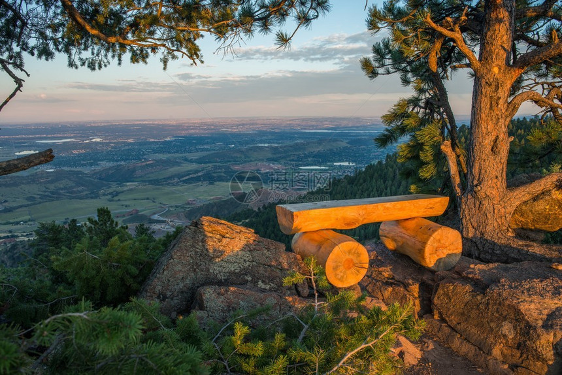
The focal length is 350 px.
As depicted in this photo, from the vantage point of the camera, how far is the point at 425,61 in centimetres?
700

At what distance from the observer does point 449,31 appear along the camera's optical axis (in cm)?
531

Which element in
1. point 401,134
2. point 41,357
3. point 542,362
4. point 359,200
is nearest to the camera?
point 41,357

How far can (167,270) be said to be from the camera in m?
4.09

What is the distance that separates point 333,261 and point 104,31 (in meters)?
5.57

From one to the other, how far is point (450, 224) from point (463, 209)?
2.60ft

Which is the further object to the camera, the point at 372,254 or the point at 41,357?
the point at 372,254

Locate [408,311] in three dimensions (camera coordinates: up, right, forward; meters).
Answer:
(-0.97, 1.00, 2.73)

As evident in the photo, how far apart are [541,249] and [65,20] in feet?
28.5

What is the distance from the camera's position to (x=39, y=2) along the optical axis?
607cm

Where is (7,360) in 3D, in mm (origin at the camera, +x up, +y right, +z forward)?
(-590, -931, 1192)

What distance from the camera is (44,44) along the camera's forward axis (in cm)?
662

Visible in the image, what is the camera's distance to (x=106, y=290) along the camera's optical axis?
3.93m

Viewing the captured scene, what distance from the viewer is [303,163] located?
65500mm

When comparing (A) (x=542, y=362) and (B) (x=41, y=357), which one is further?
(A) (x=542, y=362)

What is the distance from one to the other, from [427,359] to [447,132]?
487cm

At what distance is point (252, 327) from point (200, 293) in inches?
25.6

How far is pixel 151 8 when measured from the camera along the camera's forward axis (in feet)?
19.2

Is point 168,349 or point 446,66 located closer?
point 168,349

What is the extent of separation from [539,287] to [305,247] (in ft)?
9.05

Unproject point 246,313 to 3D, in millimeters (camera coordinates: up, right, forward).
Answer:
(-1222, -333, 3404)

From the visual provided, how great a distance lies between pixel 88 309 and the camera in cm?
171

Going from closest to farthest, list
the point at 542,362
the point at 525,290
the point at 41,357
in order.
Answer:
the point at 41,357
the point at 542,362
the point at 525,290
